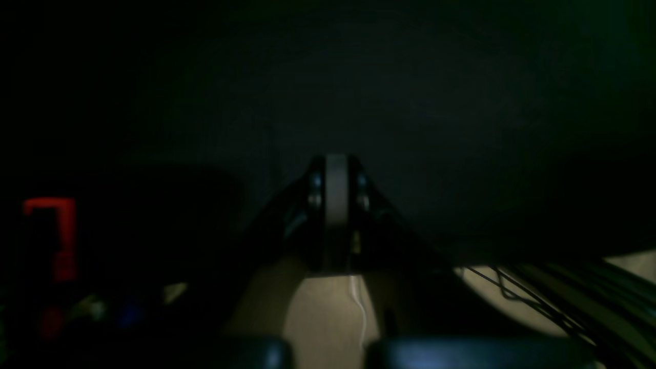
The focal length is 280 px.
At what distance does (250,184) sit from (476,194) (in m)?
0.144

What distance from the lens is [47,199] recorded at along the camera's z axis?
18.3 centimetres

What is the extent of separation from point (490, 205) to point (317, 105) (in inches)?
4.96

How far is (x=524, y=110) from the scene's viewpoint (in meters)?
0.169

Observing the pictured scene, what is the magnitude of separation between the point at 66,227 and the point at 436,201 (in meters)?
0.244

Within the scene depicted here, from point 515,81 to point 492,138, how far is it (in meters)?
0.036

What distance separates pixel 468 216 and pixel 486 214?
1.2 centimetres

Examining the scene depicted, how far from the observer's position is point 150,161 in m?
0.178

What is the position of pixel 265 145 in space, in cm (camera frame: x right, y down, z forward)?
(-4.3, -2.6, 17.5)

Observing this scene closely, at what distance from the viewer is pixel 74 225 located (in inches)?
7.29

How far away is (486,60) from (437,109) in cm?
4.0

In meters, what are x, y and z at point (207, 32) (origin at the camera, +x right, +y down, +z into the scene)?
(-0.075, -0.093, 0.166)

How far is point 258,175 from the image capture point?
17.7cm

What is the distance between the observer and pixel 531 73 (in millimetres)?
166

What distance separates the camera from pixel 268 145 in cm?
17.5

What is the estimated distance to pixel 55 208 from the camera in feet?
0.596

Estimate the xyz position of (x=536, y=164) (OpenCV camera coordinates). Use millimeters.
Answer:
(127, -14, 173)

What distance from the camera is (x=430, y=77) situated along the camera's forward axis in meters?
0.167
